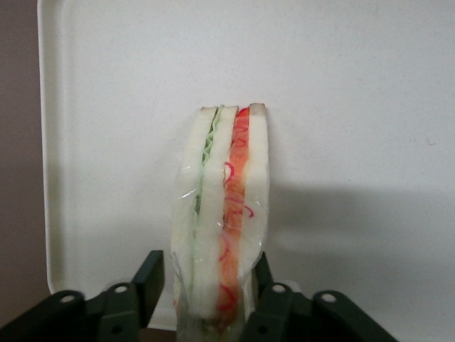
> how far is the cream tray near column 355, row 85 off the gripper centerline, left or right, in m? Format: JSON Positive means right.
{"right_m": 0.100}
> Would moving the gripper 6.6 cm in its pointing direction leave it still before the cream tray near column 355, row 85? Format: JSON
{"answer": false}
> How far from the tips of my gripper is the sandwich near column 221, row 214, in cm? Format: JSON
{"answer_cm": 4.4}
